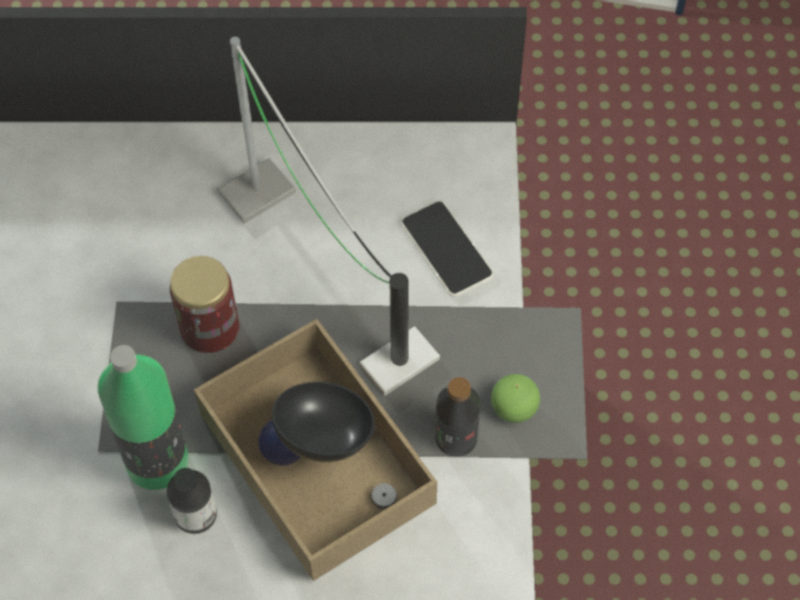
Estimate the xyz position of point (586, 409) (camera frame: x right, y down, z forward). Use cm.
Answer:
(37.0, 21.7, 318.4)

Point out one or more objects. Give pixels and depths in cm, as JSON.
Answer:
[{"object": "bottle", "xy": [142, 418], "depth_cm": 202.4}]

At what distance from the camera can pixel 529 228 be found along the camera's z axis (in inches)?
133.75

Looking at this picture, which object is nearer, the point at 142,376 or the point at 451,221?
the point at 142,376

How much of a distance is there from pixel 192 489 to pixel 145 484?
13.2 centimetres

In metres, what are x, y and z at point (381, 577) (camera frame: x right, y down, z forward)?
(-0.025, 0.372, 2.151)

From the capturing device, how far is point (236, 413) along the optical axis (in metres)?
2.268

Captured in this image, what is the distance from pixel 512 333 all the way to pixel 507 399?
14.8 cm

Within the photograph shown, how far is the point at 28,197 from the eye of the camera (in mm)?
2459

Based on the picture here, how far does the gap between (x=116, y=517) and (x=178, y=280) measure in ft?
1.099

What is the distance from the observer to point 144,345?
7.635 ft

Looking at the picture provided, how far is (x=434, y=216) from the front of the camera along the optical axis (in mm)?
2429

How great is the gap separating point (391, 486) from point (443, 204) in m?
0.474

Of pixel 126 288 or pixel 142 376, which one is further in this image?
pixel 126 288

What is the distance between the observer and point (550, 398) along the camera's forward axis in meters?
2.281

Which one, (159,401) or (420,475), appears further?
(420,475)

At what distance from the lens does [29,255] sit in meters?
2.407

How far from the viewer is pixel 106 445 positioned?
2.248 m
